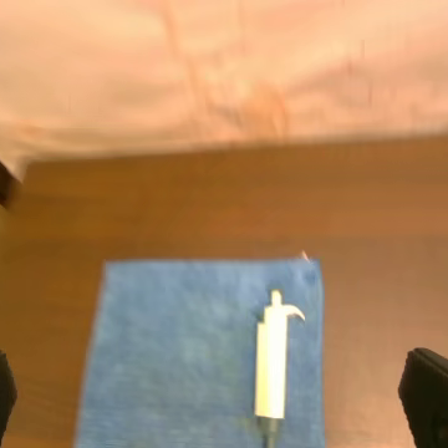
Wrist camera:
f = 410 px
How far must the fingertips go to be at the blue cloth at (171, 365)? 41.8 cm
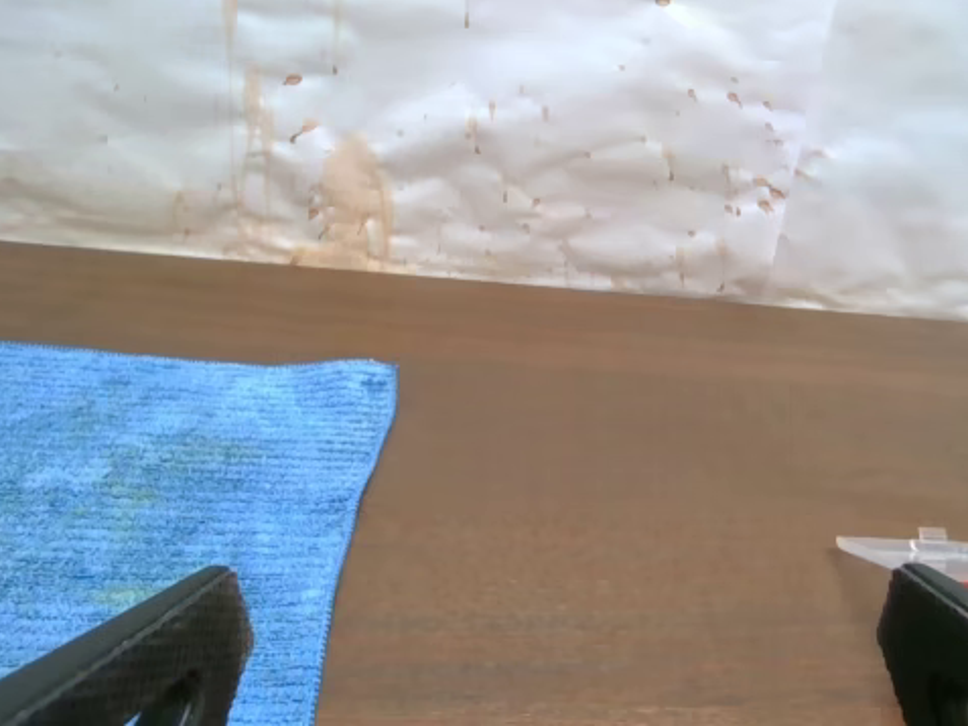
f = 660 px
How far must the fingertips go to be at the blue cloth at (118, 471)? 33.2 cm
